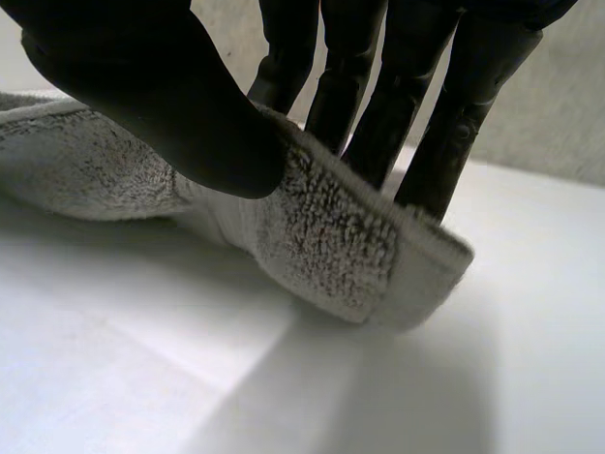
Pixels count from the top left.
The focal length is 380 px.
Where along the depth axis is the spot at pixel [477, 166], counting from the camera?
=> 54.8 cm
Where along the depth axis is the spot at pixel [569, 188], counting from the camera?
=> 49.9 cm
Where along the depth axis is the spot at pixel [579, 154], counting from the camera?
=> 52.0 cm
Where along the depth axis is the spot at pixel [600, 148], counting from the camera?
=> 50.7 cm
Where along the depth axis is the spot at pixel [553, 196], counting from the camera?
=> 46.6 cm
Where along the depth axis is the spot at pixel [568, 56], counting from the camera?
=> 48.9 cm
